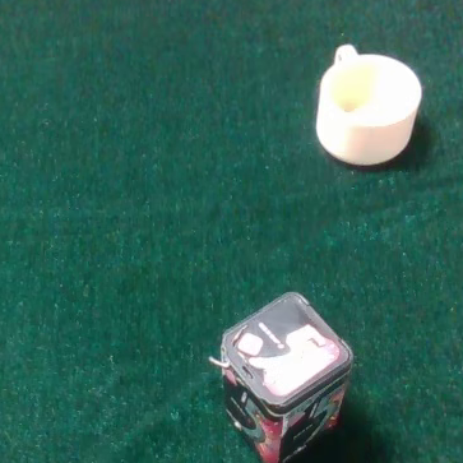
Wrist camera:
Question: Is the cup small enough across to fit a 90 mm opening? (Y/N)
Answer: Y

